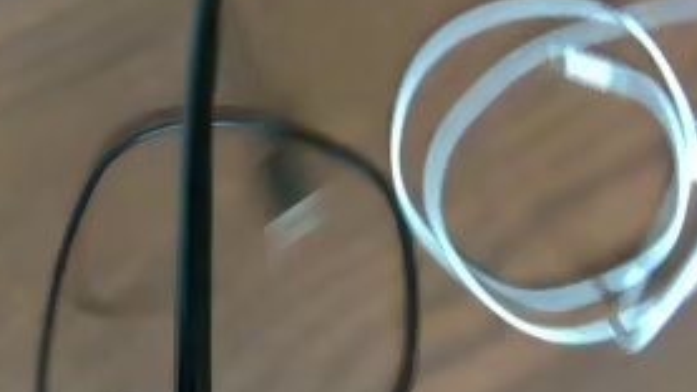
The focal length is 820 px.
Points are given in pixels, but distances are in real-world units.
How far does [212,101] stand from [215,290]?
0.079m

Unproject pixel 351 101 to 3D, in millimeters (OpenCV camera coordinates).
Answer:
(0, -38, 340)

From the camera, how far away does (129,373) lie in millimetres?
326

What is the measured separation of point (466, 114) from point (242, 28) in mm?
97

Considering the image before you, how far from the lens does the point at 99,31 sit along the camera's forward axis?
1.123 feet

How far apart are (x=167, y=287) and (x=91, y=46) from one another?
110mm

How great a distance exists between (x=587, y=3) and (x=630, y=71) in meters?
0.031

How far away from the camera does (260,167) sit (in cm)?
33.7

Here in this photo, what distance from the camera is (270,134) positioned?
0.338 metres

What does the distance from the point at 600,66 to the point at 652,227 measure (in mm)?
65

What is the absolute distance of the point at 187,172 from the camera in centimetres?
33.4

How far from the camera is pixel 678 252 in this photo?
33.5 cm

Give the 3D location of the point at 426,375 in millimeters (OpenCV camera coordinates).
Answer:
(29, 70, 329)

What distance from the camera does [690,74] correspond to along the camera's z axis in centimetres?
34.3

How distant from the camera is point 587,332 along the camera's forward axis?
332mm

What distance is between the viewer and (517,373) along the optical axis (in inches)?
12.98

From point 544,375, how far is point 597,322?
2.8 cm

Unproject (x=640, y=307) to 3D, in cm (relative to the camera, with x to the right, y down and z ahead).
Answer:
(10.6, 4.2, 33.3)
